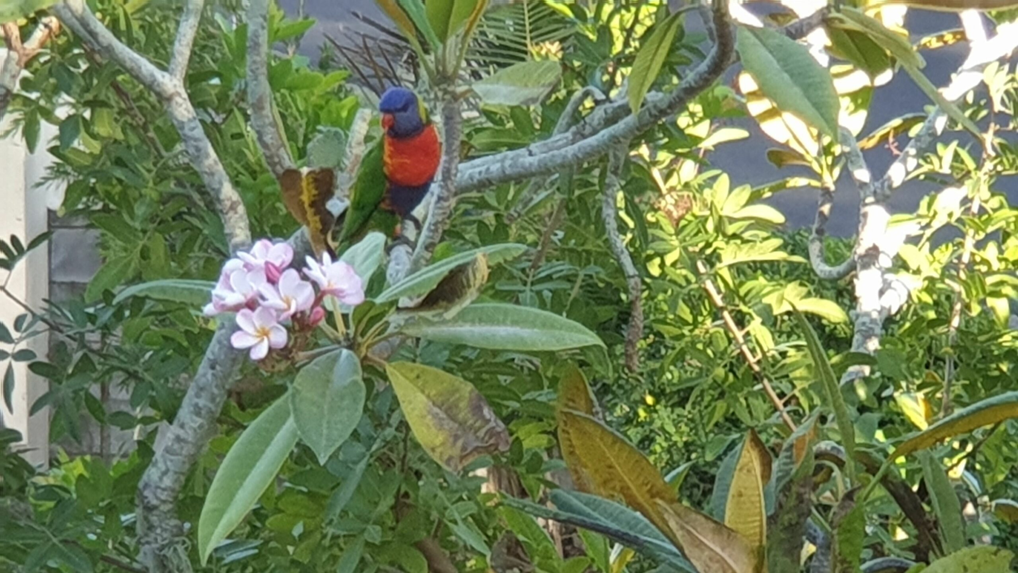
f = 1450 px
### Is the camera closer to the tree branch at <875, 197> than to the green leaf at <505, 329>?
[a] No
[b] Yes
[a] No

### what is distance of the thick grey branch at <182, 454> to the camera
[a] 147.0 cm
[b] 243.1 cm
[a] 147.0 cm

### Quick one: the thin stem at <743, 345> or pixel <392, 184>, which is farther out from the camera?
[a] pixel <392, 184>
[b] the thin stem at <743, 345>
[b] the thin stem at <743, 345>

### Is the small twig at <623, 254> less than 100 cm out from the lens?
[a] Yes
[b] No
[b] No

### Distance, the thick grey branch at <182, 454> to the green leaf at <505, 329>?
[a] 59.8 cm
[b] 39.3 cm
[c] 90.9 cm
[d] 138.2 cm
[b] 39.3 cm

